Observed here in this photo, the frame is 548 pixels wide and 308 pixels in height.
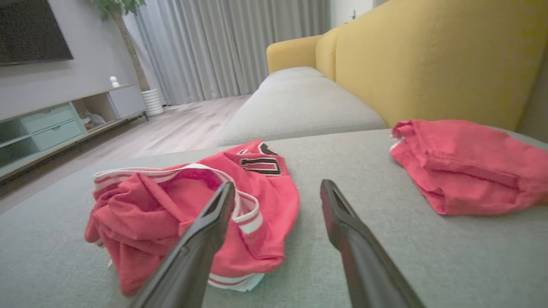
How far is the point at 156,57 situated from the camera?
348.5 centimetres

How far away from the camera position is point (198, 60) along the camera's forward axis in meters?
3.486

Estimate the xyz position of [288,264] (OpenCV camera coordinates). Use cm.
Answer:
(1.3, 8.6, 19.5)

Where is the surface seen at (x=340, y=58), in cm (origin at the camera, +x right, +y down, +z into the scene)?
(41.4, -70.8, 131.9)

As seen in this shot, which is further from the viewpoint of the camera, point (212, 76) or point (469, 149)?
point (212, 76)

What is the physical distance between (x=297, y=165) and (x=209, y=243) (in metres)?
0.268

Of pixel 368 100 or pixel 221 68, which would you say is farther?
pixel 221 68

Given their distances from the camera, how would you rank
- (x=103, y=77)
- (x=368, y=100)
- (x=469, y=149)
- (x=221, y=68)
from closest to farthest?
1. (x=469, y=149)
2. (x=368, y=100)
3. (x=103, y=77)
4. (x=221, y=68)

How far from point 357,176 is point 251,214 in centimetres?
17.5

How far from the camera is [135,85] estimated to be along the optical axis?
8.736 feet

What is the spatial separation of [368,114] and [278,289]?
624 mm

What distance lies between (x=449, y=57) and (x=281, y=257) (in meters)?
0.594

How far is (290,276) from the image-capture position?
18.5 cm

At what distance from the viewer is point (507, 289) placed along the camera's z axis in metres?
0.148

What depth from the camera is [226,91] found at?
12.118 ft

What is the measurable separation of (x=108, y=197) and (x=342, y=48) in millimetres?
1407

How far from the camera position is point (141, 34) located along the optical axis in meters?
3.322

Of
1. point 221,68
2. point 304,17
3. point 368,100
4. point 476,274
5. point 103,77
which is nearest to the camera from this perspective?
point 476,274

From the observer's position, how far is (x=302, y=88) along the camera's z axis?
1.075 m

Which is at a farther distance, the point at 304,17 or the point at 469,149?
the point at 304,17

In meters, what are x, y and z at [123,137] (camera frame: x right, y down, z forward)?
(-1.658, -0.366, 2.297)

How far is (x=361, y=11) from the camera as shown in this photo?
1.701 metres

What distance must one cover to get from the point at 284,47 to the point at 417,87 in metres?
2.410
